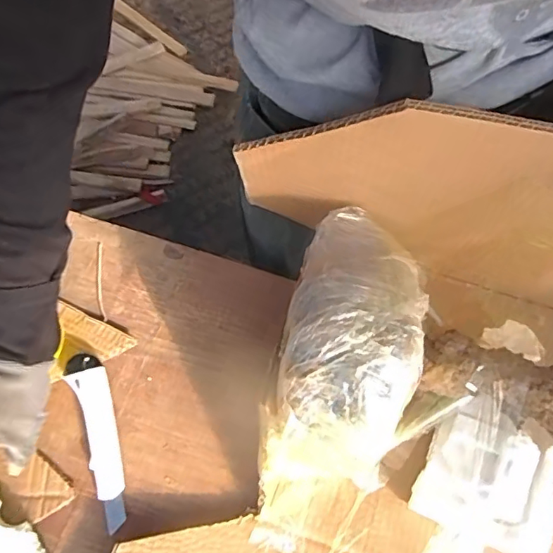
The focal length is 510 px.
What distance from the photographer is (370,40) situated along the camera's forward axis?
1.123ft

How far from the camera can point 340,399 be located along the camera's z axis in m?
0.371

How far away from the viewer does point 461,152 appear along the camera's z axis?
14.05 inches

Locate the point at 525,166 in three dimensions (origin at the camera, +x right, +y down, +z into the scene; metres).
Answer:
(0.168, -0.074, 0.351)

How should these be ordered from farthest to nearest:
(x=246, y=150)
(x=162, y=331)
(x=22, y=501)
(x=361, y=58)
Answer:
(x=162, y=331) > (x=22, y=501) > (x=246, y=150) > (x=361, y=58)

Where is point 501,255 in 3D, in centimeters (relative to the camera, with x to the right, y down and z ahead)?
(22.6, -2.0, 51.8)

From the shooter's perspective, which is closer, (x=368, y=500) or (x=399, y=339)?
(x=399, y=339)

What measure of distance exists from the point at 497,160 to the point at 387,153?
0.075 meters

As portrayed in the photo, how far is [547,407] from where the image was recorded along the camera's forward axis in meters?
0.429

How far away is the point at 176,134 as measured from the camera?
1513 millimetres

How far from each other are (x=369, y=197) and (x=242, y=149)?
4.91 inches

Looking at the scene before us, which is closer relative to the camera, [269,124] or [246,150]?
[246,150]

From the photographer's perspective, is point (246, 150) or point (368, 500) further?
point (368, 500)

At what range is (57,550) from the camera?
470 mm

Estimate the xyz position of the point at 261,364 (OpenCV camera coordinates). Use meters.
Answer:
(-0.017, 0.097, 0.554)

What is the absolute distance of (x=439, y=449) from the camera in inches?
19.32

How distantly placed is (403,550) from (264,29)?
0.473 meters

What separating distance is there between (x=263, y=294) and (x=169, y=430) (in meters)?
0.186

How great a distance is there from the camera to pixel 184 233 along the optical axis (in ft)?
4.503

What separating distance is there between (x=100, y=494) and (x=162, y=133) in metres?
1.205

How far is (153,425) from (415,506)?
27.6 centimetres

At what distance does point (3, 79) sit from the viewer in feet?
0.962

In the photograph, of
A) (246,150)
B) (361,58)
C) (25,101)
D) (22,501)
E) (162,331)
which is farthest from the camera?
(162,331)
